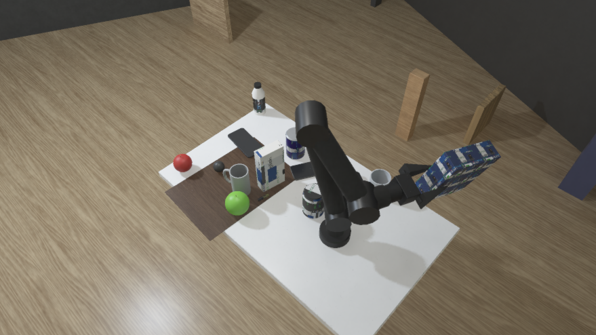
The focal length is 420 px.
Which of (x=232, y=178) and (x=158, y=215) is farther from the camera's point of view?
(x=158, y=215)

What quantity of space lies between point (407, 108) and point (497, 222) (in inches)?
35.29

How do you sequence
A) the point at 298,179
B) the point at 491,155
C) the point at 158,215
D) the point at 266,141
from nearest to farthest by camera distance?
the point at 491,155 < the point at 298,179 < the point at 266,141 < the point at 158,215

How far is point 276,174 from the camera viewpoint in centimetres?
150.3

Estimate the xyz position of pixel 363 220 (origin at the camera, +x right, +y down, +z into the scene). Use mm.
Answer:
(170, 135, 1083)

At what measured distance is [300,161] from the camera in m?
1.625

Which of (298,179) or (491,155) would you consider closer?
(491,155)

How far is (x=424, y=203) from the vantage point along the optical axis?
1.133 meters

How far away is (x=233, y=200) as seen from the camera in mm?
1406

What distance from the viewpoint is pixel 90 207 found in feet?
8.416

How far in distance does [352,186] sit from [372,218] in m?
0.105

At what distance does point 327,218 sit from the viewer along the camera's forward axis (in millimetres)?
1274

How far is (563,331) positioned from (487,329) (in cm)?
37.4

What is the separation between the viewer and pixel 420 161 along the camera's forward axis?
2.826 meters

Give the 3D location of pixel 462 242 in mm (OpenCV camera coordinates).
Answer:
(941, 430, 2410)

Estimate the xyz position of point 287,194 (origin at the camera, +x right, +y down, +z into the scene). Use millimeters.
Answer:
(-37, 97, 1520)

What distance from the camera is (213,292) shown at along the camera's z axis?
7.237 feet

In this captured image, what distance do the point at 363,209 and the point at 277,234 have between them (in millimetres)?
444

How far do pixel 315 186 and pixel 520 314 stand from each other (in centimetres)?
146.3

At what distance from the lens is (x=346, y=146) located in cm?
291.3

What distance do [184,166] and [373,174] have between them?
690 millimetres

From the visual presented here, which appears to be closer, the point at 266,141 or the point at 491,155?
the point at 491,155

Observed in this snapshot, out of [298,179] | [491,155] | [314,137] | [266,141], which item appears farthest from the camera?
[266,141]
